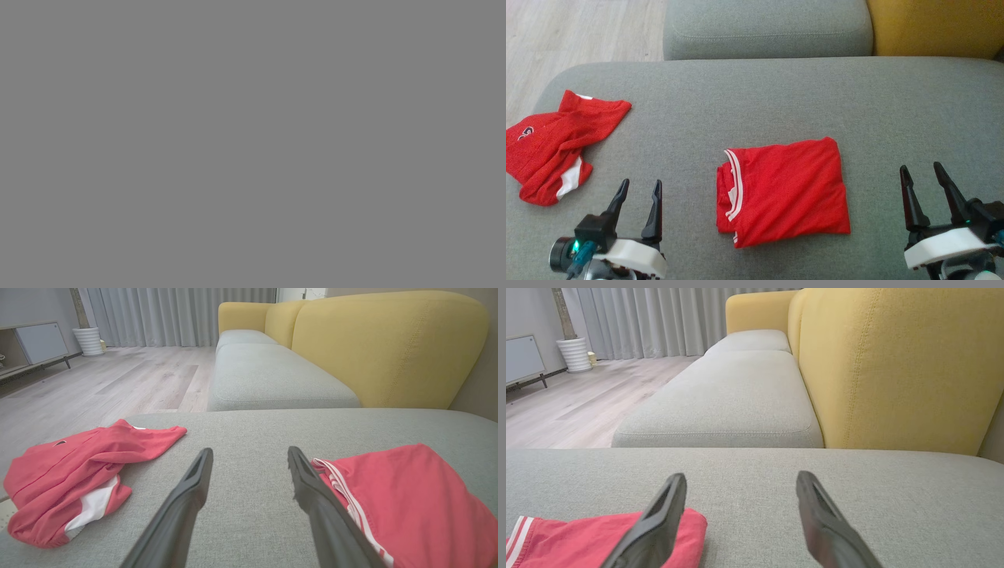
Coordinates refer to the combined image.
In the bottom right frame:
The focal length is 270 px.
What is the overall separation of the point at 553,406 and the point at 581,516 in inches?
86.93

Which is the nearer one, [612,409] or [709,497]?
[709,497]

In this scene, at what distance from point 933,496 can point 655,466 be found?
1.334 ft

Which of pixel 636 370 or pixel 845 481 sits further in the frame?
pixel 636 370

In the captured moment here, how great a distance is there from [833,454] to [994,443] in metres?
0.365

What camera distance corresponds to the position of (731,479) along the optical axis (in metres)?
0.395

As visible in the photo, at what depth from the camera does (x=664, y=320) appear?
12.289 ft

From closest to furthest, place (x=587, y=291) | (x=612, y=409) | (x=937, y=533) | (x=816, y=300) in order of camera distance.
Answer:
(x=937, y=533) → (x=816, y=300) → (x=612, y=409) → (x=587, y=291)

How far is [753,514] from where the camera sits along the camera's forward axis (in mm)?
323

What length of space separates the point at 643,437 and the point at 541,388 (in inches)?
108.39

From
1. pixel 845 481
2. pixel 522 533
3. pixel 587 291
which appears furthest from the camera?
pixel 587 291

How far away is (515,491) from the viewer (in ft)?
1.264

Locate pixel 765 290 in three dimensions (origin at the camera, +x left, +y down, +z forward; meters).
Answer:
(-0.122, -1.704, 3.597)

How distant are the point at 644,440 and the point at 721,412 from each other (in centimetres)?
21.4

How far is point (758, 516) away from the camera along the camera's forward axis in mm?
319

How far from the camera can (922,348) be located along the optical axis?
518mm

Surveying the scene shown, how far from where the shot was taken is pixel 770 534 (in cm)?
29.4

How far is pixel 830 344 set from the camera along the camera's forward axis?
0.729m

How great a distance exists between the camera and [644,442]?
2.240ft

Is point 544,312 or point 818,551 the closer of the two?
point 818,551

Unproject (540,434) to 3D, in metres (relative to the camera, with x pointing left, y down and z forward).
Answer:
(1.301, 0.033, 1.563)

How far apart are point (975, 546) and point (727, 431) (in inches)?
19.93

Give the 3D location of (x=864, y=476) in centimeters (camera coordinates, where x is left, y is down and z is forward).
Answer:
(-15.9, 7.1, 40.3)
